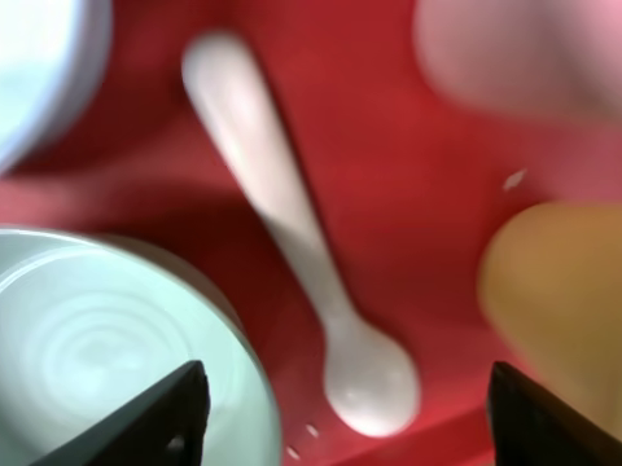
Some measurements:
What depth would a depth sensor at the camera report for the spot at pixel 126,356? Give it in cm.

14.9 centimeters

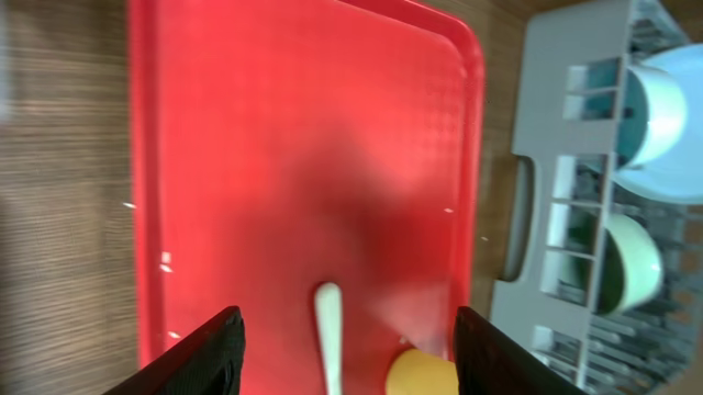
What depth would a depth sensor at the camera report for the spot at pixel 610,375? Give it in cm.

44.2 centimeters

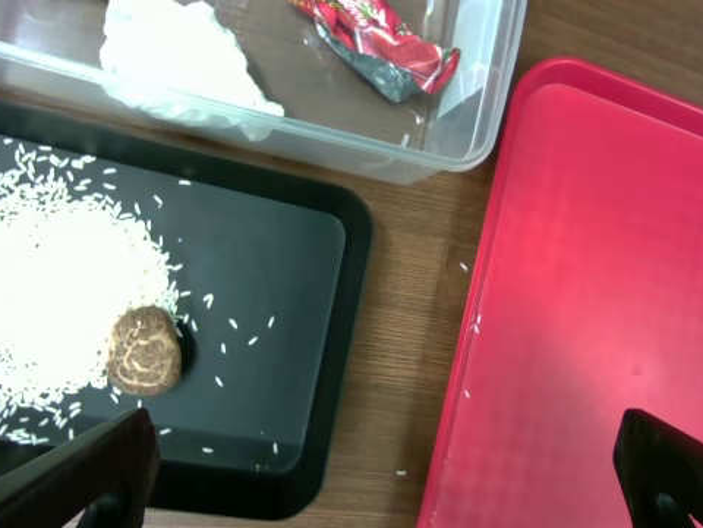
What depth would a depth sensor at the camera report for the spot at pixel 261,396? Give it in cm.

29.6 centimeters

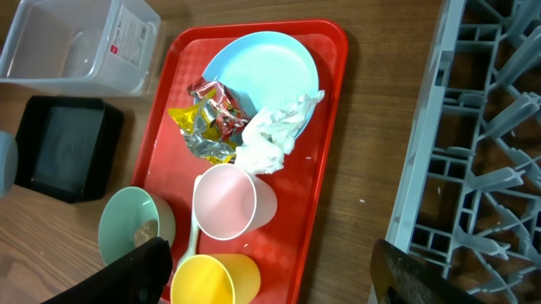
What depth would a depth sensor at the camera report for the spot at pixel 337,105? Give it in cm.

32.4 centimeters

